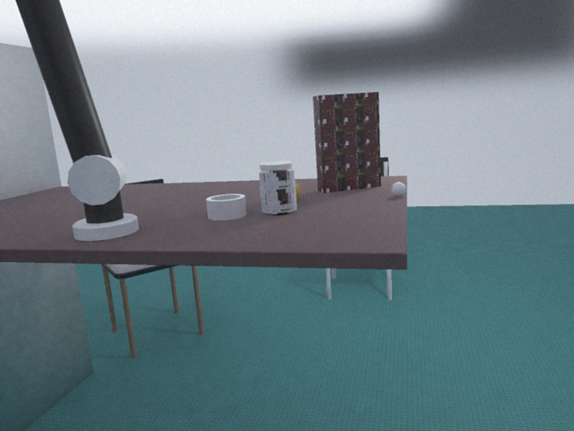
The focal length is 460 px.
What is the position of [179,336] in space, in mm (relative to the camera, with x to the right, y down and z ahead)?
(-601, 677, 2572)

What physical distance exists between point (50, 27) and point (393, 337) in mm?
2066

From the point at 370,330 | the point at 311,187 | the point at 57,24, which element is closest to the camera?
the point at 57,24

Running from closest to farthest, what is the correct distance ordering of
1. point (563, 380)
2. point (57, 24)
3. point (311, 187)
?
point (57, 24), point (311, 187), point (563, 380)

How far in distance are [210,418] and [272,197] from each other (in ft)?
3.785

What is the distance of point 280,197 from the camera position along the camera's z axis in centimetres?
112.6

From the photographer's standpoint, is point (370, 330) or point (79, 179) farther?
point (370, 330)

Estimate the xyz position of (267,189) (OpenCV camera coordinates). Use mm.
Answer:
(-47, -64, 1127)

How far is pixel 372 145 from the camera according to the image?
1431mm

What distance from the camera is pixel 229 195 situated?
1.206 m

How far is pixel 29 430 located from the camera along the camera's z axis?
1848 millimetres

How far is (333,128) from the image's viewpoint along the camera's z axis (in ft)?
4.545

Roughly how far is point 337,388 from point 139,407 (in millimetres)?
849

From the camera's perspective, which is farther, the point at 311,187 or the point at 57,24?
the point at 311,187

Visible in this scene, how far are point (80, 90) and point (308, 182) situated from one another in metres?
0.867

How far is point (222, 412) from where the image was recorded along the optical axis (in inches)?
73.93

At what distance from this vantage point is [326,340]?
2410mm

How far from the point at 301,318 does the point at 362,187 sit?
143.1 centimetres

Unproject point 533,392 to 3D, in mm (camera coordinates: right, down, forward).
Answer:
(1004, 721, 1870)

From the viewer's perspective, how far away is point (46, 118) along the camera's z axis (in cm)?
197.9

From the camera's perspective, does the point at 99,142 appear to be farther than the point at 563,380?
No

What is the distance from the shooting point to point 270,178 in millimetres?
1118

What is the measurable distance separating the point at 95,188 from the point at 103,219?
0.075 metres
